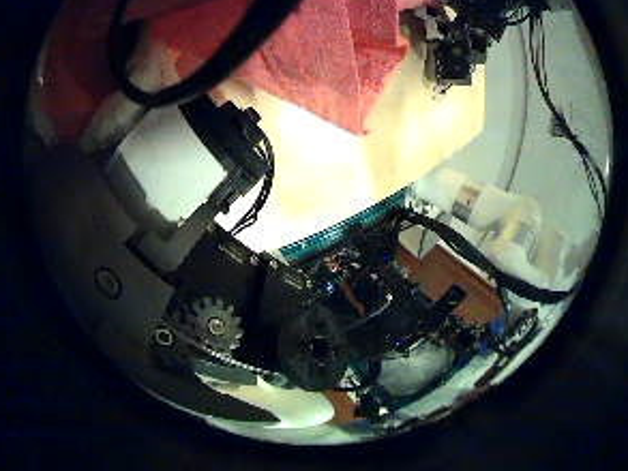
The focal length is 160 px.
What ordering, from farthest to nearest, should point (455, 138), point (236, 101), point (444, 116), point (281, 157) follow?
1. point (455, 138)
2. point (444, 116)
3. point (281, 157)
4. point (236, 101)

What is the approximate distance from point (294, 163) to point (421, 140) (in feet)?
0.784

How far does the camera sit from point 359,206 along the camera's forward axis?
27.1 cm

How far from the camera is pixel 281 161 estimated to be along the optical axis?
0.168 m

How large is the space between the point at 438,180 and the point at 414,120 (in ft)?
0.557

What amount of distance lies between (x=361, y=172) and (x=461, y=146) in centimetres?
37.6

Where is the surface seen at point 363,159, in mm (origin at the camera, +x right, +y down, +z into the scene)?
(71, -101, 206)

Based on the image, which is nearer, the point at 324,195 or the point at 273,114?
the point at 273,114

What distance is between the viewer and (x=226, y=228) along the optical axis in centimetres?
20.9

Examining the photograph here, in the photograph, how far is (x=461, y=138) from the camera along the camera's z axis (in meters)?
0.282

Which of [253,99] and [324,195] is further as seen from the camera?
[324,195]

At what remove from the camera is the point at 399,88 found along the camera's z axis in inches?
5.61

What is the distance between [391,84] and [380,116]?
0.050 metres

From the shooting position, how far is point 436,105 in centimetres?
18.4

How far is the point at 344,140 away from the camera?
17.4 centimetres

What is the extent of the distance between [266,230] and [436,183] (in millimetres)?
357

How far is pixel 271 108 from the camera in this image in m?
0.121

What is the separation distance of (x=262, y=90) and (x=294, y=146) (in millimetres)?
71

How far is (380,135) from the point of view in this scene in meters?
0.188

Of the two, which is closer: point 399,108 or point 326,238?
point 399,108

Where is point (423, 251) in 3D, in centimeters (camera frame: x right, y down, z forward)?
(86.6, 21.6, 126.0)

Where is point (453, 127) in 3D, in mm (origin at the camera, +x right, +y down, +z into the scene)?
(334, -200, 241)

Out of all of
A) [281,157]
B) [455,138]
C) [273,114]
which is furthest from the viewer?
[455,138]
